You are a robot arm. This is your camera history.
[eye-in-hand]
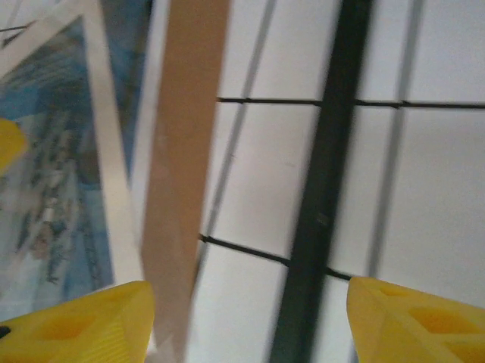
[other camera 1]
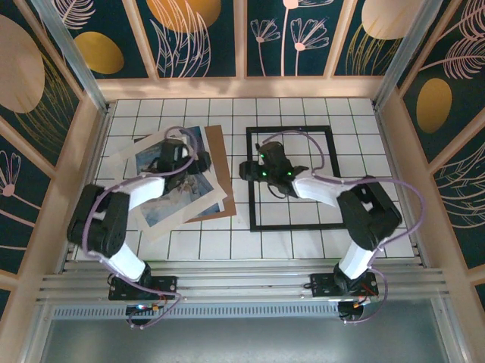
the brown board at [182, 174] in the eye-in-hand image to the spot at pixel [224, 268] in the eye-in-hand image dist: 0.07 meters
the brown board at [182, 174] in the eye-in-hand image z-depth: 0.21 meters
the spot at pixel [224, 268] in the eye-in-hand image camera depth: 0.18 meters
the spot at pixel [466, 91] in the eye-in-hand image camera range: 0.15 meters
